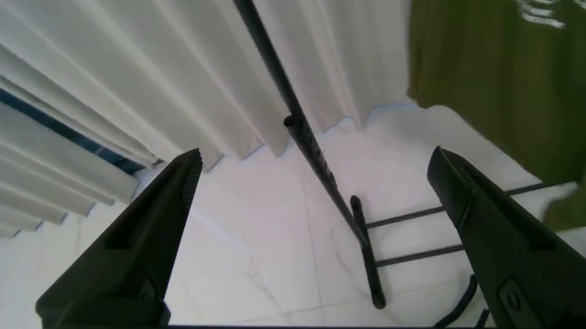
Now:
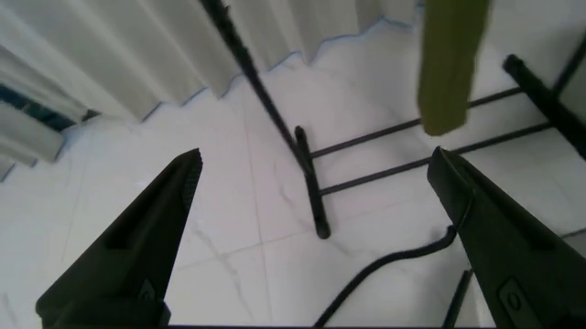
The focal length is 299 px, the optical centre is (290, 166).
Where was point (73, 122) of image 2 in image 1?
[143, 167]
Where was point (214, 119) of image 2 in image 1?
[273, 176]
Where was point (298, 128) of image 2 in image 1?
[353, 197]
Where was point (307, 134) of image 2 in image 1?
[362, 205]
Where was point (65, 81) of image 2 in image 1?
[145, 140]
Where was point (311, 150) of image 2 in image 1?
[367, 221]
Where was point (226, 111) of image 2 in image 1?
[284, 170]
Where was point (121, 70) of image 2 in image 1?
[193, 132]
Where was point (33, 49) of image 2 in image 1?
[126, 119]
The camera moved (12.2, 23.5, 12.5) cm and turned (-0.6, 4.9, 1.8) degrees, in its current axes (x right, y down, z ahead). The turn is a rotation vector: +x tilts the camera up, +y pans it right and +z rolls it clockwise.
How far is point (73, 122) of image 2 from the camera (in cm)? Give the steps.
In image 1: (143, 167)
Lens distortion: small
Corrected for the turn = (143, 167) rotated by (0.6, -4.9, -1.8) degrees = (110, 169)
Shift in y = 169 − 122 = 47 px
Pixels from centre = 169 − 166 = 3 px
Depth = (focal length × move down − pixels from centre × move ahead) ÷ shift = (299 × 23.5 − 3 × 12.5) ÷ 47 = (7026.5 − 37.5) ÷ 47 = 6989 ÷ 47 = 148.7 cm
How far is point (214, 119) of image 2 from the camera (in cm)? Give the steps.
In image 1: (273, 176)
Lens distortion: small
Corrected for the turn = (273, 176) rotated by (0.6, -4.9, -1.8) degrees = (247, 174)
Shift in y = 174 − 119 = 55 px
Pixels from centre = 174 − 166 = 8 px
Depth = (focal length × move down − pixels from centre × move ahead) ÷ shift = (299 × 23.5 − 8 × 12.5) ÷ 55 = (7026.5 − 100) ÷ 55 = 6926.5 ÷ 55 = 125.9 cm
